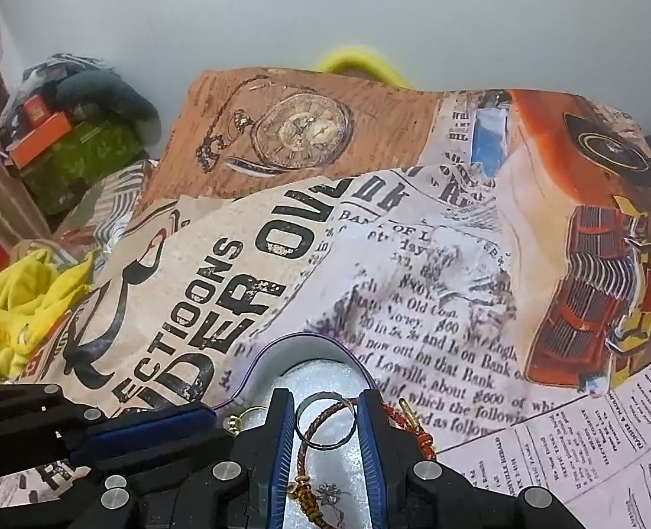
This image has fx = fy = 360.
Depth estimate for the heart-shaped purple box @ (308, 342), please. 16.7 cm.
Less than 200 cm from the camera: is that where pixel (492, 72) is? Yes.
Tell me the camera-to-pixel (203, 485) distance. 6.6 cm.
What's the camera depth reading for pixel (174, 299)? 23.6 cm.
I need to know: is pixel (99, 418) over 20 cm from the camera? No.
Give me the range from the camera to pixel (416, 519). 6.0 cm.
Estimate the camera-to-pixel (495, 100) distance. 53.3 cm.
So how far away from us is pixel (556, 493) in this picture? 11.2 cm.
